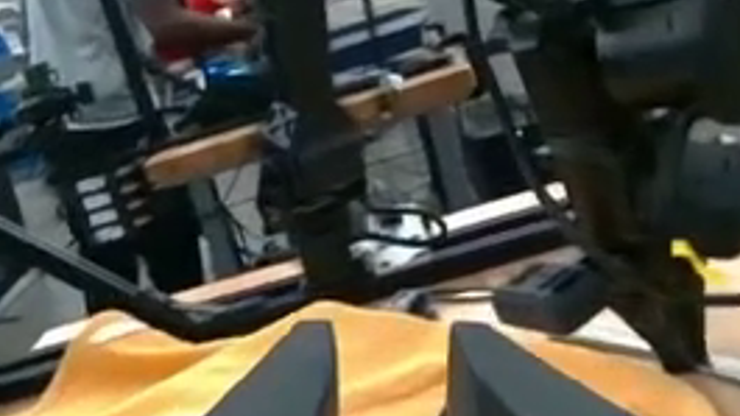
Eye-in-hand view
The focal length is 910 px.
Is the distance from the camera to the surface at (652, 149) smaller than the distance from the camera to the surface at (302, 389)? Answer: no
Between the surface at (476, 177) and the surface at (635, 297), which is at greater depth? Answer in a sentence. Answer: That would be the surface at (476, 177).
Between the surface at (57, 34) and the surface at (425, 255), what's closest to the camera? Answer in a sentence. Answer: That would be the surface at (425, 255).
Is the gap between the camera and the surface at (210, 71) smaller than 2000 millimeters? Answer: no
